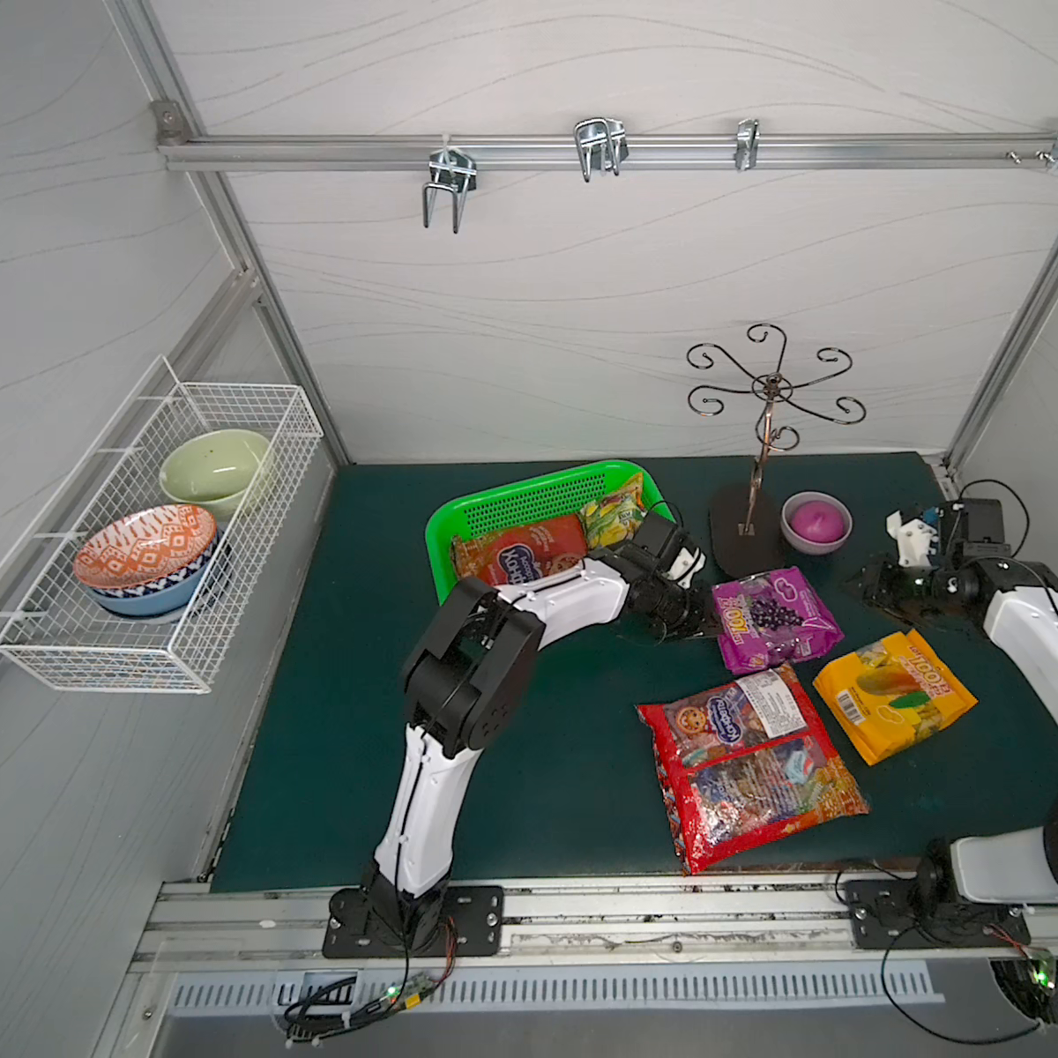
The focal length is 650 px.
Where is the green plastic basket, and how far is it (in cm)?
(562, 495), 110.8 cm
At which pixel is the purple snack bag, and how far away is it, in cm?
(772, 621), 95.8 cm
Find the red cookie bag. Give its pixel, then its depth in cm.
(496, 556), 102.1 cm
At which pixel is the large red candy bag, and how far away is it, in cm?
(744, 764), 82.7 cm
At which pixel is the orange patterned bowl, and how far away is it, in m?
(145, 544), 0.650 m
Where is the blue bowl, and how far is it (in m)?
(173, 592), 0.583 m
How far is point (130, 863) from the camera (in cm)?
72.3
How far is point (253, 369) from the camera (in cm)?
98.3
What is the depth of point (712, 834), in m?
0.79
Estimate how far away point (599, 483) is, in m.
1.12
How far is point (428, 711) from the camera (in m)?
0.56
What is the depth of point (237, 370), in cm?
95.3
